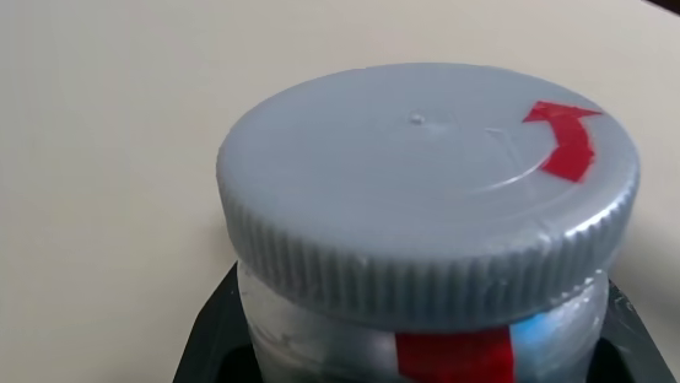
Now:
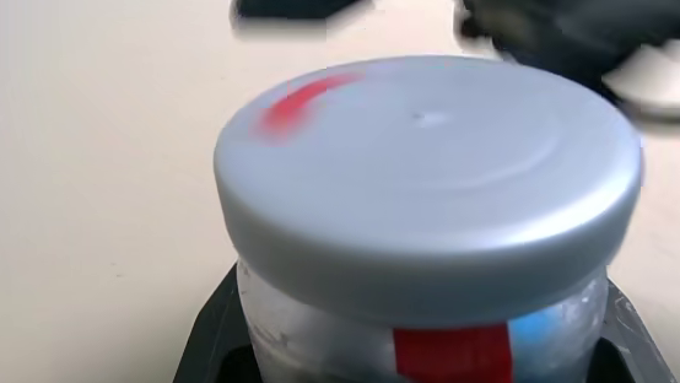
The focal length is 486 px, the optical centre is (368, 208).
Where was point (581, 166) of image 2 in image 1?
moved
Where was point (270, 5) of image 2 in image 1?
moved
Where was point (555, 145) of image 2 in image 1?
moved
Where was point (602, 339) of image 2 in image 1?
on the gripper
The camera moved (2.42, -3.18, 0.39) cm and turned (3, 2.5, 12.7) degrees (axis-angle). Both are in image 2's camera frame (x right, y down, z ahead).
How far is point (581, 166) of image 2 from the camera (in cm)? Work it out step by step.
Same point in image 1: it moved, so can't triangulate
Estimated depth ~ 6.3 cm
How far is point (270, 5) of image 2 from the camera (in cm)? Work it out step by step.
Same point in image 1: it moved, so can't triangulate
Estimated depth ~ 14.5 cm
